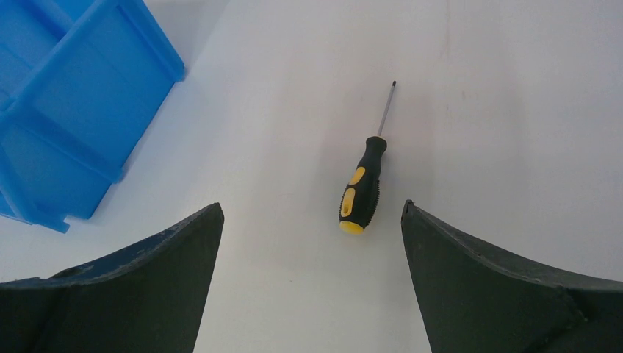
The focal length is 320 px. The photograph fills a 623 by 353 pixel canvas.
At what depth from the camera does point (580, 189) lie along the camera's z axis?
225 millimetres

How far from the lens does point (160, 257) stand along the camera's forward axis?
0.088 m

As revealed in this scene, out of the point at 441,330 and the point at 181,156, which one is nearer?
the point at 441,330

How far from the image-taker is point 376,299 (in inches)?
8.52

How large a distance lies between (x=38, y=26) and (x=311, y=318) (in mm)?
418

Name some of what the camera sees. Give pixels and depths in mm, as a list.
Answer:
- screwdriver (360, 187): 234 mm

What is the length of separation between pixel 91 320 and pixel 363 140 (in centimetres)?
24.5

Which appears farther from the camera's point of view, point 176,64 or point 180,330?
point 176,64

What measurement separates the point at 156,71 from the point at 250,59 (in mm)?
103

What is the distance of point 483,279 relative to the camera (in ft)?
0.258

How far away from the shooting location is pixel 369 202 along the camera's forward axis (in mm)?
233

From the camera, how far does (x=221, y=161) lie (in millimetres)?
301

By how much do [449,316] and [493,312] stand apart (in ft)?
0.085

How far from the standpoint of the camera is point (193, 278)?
0.368ft

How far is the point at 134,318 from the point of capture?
0.248 feet

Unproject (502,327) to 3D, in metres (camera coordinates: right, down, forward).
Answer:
(0.043, 0.034, 0.071)

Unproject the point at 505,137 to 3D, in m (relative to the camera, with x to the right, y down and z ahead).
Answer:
(0.156, -0.032, 0.256)

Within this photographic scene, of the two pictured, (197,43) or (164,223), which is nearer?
(164,223)
